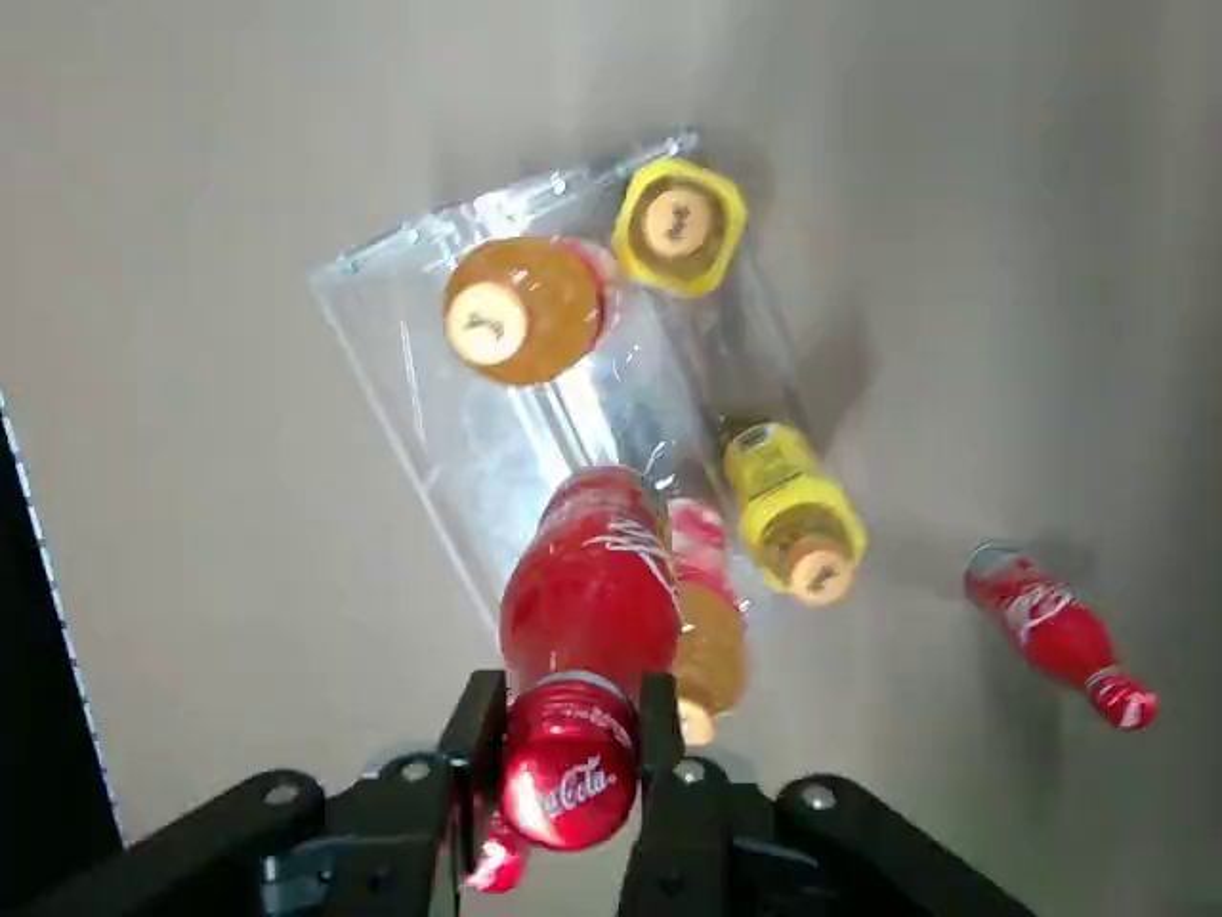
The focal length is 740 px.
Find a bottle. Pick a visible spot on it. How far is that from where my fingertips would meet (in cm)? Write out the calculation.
Where the fingertips would meet: at (575, 709), depth ≈ 15.6 cm
Bottle: at (592, 621), depth ≈ 17.2 cm
Ahead = object depth − fingertip depth = 17.2 − 15.6 = 1.6 cm
Right of the fingertips ≈ 0.3 cm
Down from the fingertips ≈ -1.5 cm
Total distance = √(ahead² + right² + down²) = √(1.6² + 0.3² + (-1.5)²) = 2.2 cm
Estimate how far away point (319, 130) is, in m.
0.54
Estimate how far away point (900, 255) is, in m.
0.52
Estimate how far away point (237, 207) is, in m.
0.56
